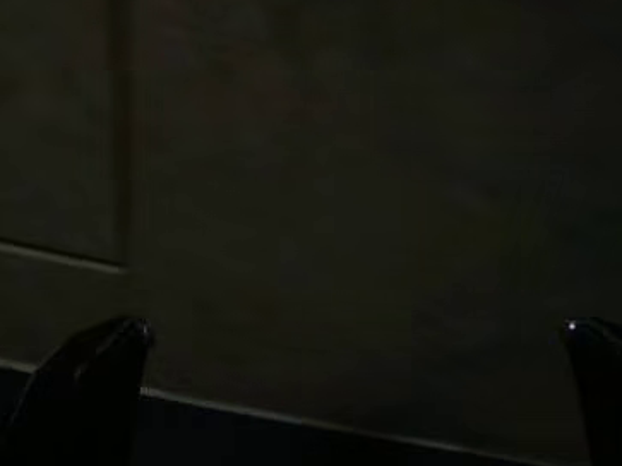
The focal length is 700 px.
Q1. Tell me the distance from the camera to point [189, 81]. In millimeters, please.
A1. 284 millimetres

Q2. what is distance of point [376, 170] to the camera
In millimeters, please.
A2. 322 millimetres

Q3. What's the camera depth reading for point [278, 143], in millimeters?
A3. 312 millimetres

